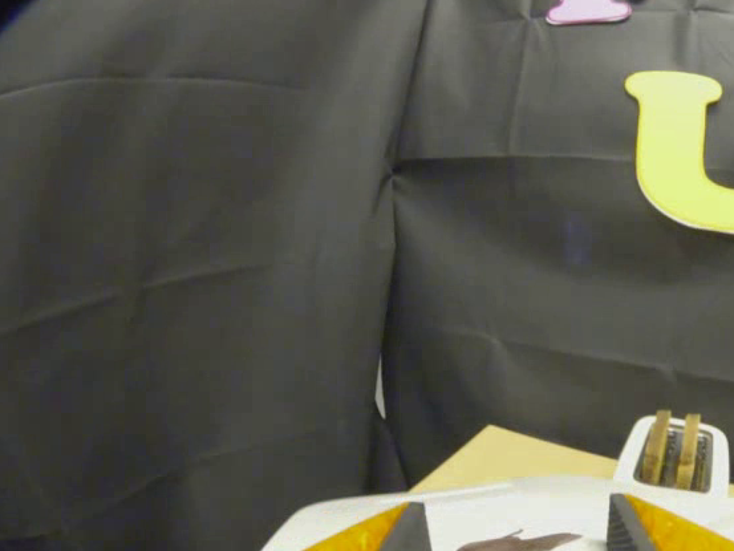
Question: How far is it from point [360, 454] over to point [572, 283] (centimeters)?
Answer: 70.5 centimeters.

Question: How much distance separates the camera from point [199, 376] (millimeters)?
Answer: 737 millimeters.

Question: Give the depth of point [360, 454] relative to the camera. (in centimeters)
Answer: 98.7 centimeters.

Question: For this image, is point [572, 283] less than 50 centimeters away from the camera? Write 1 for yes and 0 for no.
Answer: 0

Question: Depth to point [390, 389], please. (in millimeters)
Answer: 1007 millimeters.

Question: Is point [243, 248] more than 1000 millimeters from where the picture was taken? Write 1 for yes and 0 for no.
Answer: 0

